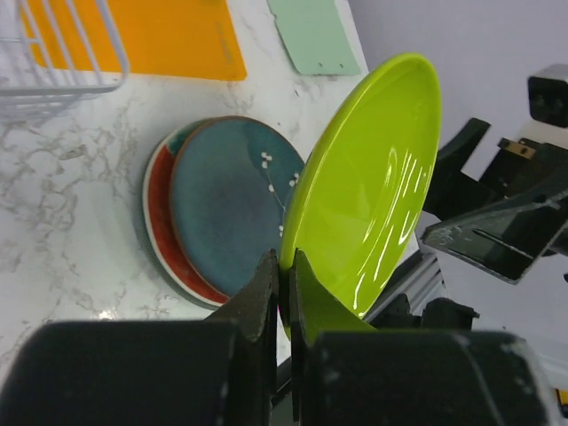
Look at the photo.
distance camera pixel x=327, y=44
Tell me briefly. -> Along the camera's viewing axis, pixel x=327, y=44 is 652mm out.
Give the depth of pixel x=129, y=295 relative to the camera. Answer in a sentence. -> From the look of it, pixel x=129, y=295 is 328mm from the camera.
Which is the closer of the two, pixel x=136, y=87 or pixel x=94, y=226? Answer in a sentence. -> Of pixel x=94, y=226 and pixel x=136, y=87, the one nearer the lens is pixel x=94, y=226.
From the camera's viewpoint, is pixel x=445, y=244 closer in than pixel x=287, y=78? (yes/no) -> yes
does pixel x=475, y=207 sit further than 540mm away from the lens
(yes/no) -> no
Work out how far pixel x=327, y=44 is from pixel x=445, y=244. Answer in a sentence. -> A straight line from pixel x=327, y=44 to pixel x=445, y=244 would be 531mm long.
